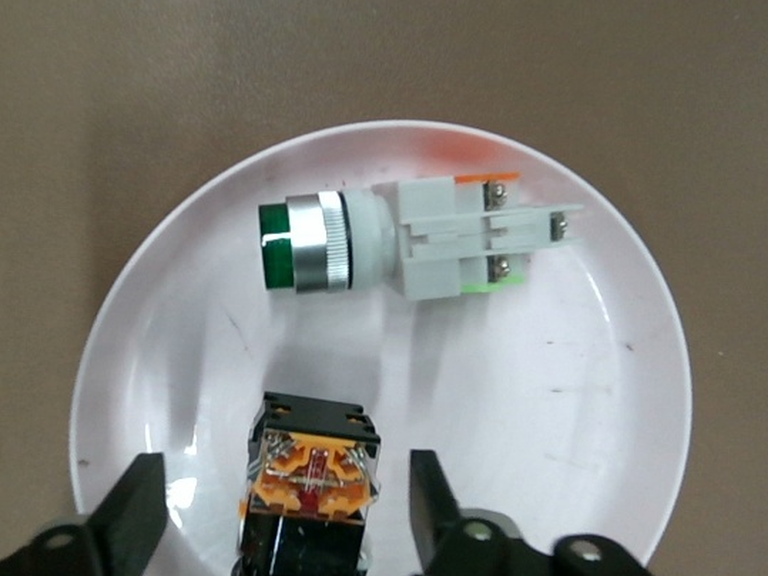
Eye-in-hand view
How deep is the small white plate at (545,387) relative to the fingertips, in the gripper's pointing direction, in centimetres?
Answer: 2.0 cm
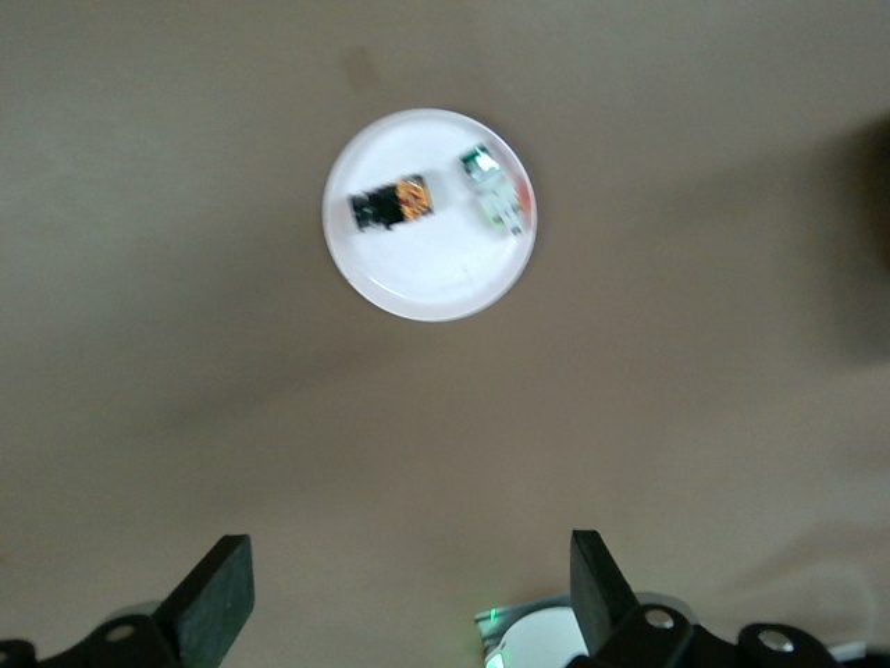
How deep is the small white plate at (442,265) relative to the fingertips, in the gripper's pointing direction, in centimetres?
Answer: 35.1 cm
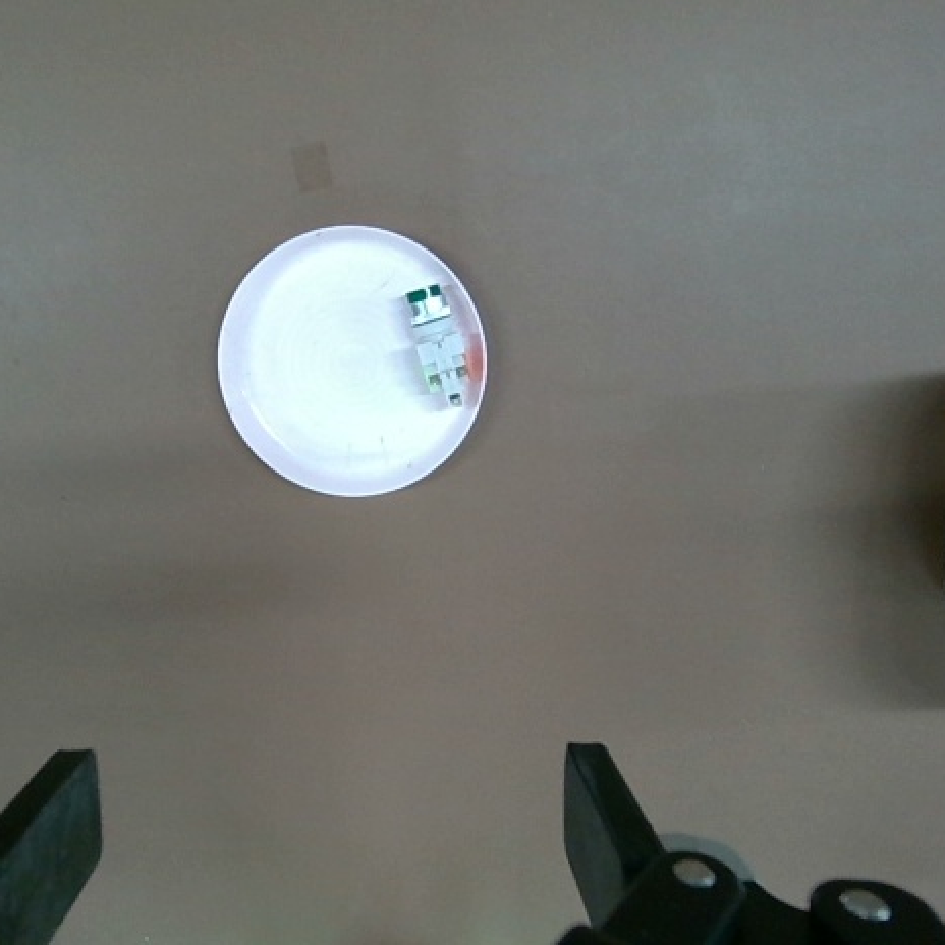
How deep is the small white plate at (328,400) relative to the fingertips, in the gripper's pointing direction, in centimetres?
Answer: 40.4 cm
